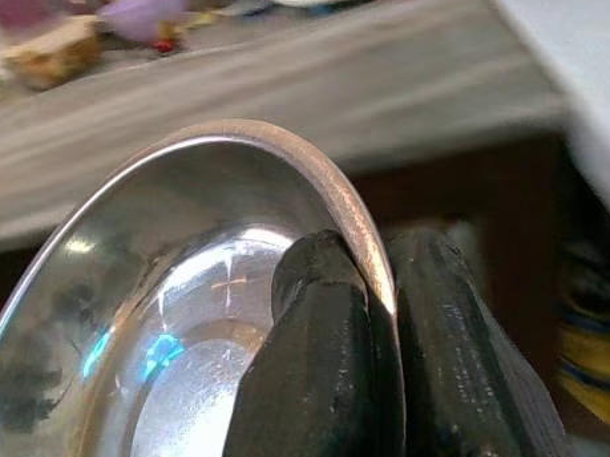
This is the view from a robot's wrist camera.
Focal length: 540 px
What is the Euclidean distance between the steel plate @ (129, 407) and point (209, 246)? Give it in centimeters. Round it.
6 centimeters
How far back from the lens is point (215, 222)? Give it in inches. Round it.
6 inches
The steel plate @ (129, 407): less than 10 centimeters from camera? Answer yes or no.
no
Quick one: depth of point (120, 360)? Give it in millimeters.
174 millimeters
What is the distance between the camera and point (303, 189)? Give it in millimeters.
113 millimeters
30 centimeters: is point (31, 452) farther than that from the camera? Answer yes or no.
no
